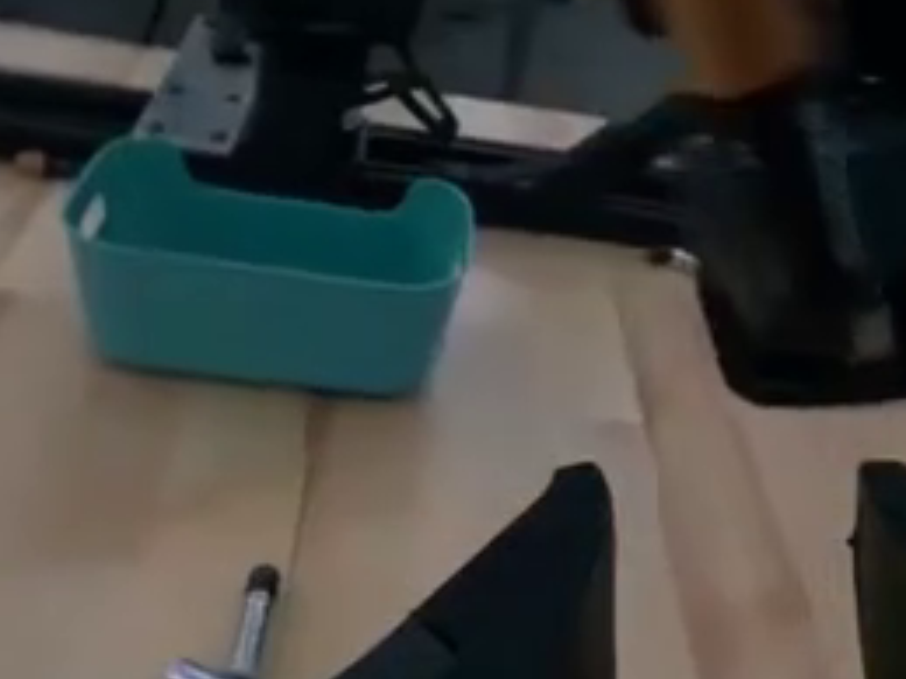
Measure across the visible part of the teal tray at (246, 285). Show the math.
Actual size ≈ 14.0 cm
Edge pixels: (70, 244), (454, 298)
Size in the image = √((454 − 70)² + (298 − 244)²) = 388 px
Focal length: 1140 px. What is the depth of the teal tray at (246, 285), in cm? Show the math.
Depth = focal length × actual size ÷ size in the image = 1140 × 14.0 ÷ 388 = 41.1 cm
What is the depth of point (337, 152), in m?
0.580
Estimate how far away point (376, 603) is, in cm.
36.9
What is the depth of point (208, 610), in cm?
35.2
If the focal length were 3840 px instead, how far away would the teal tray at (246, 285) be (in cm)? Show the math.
Depth = focal length × actual size ÷ size in the image = 3840 × 14.0 ÷ 388 = 138.6 cm
